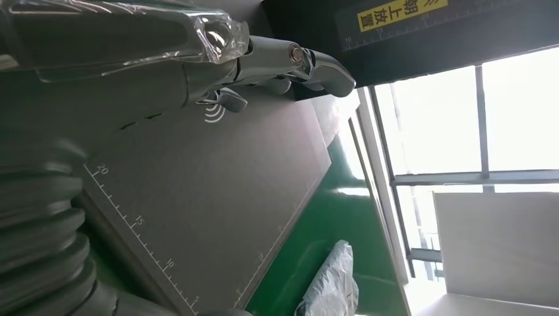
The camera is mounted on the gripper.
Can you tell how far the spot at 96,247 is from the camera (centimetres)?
approximately 23.4 centimetres
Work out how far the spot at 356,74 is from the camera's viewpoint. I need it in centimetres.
approximately 42.4 centimetres
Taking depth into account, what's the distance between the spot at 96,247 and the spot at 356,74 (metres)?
approximately 0.384 metres
